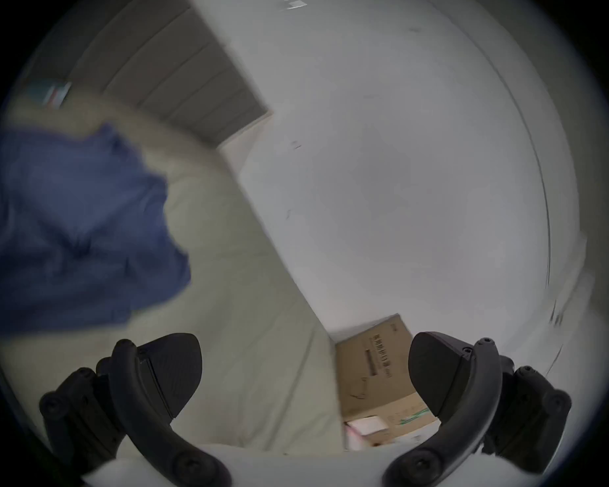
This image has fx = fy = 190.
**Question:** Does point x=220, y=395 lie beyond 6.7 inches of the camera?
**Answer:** yes

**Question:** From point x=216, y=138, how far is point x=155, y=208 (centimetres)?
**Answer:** approx. 71.6 centimetres

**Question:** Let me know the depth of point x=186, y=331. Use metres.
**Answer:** approx. 0.304 metres

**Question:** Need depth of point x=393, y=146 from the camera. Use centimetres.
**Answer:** approx. 91.6 centimetres

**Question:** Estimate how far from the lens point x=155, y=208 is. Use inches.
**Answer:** approx. 14.2 inches

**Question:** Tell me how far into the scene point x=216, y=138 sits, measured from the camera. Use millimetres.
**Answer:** approx. 862 millimetres

